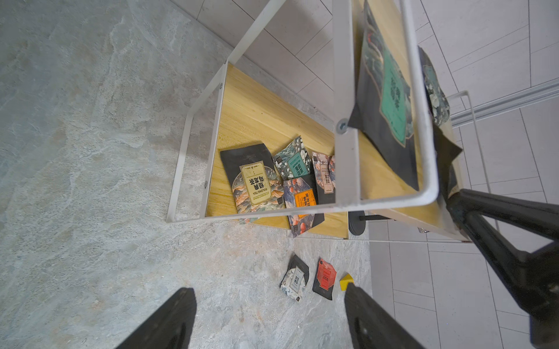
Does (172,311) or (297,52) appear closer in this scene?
(172,311)

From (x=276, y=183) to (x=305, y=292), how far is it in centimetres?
35.7

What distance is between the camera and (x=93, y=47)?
11.83 inches

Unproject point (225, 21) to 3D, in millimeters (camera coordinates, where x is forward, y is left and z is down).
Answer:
(436, 104, -341)

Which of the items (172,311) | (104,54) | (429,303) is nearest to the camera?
(172,311)

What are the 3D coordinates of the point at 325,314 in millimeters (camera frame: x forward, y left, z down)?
(531, -145, 333)

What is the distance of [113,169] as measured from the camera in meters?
0.293

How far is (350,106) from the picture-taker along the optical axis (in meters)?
0.093

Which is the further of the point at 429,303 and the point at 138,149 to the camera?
the point at 429,303

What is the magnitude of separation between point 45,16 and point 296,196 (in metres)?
0.423

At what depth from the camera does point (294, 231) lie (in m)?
0.280

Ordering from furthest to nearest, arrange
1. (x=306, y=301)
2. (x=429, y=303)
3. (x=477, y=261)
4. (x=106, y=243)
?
(x=429, y=303) > (x=477, y=261) > (x=306, y=301) > (x=106, y=243)

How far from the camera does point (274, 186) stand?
10.61 inches

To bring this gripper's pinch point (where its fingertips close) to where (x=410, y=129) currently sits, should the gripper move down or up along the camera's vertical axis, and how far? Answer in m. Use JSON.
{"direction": "up", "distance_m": 0.084}

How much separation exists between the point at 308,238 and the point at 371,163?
0.467 metres

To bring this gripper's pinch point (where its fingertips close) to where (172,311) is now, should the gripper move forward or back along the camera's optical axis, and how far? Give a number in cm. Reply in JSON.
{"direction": "back", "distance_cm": 2.0}

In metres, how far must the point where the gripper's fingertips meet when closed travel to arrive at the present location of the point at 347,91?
0.100

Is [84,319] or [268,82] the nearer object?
[84,319]

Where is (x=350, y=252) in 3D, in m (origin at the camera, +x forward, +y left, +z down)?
(0.653, -0.263, 0.216)

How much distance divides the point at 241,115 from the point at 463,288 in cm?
78.7

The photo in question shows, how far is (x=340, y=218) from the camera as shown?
0.367 m

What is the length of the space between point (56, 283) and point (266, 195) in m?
0.278

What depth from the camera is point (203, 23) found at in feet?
1.445

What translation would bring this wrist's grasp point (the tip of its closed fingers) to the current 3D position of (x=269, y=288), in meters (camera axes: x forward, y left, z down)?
(0.337, 0.005, 0.168)

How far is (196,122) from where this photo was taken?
385 millimetres

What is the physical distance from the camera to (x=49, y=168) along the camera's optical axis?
25.1 centimetres

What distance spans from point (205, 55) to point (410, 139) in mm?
441
